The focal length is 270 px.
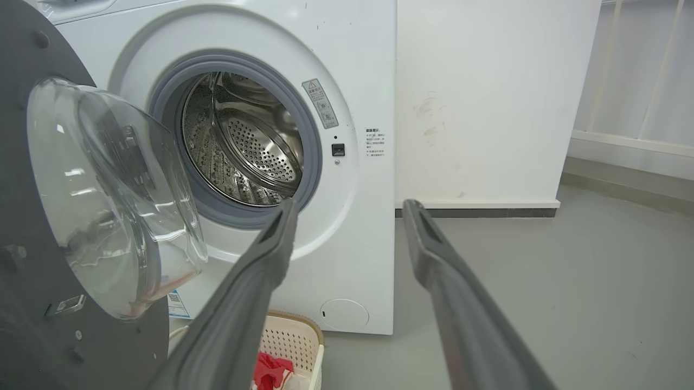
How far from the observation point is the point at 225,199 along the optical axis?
614 millimetres

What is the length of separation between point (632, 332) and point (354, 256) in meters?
0.717

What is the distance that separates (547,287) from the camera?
0.760m

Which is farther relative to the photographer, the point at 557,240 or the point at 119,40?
the point at 557,240

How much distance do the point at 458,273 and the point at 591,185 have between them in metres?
1.707

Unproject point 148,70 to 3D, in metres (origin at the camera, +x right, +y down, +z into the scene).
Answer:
(-0.341, -0.216, 0.459)

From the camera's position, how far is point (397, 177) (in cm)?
108.0

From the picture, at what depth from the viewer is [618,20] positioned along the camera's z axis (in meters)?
1.100

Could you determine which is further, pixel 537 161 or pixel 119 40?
pixel 537 161

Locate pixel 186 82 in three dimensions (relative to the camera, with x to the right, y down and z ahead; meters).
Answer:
(-0.282, -0.199, 0.475)

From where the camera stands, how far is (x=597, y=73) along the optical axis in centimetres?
121.8

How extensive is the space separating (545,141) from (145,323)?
1.209m

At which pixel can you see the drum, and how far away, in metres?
[244,147], 0.890 metres

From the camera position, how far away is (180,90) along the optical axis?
0.492 meters

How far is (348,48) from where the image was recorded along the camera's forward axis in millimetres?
385

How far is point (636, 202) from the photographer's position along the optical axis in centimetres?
112.7

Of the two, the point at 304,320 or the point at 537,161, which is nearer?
the point at 304,320

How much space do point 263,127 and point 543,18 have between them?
0.944 meters
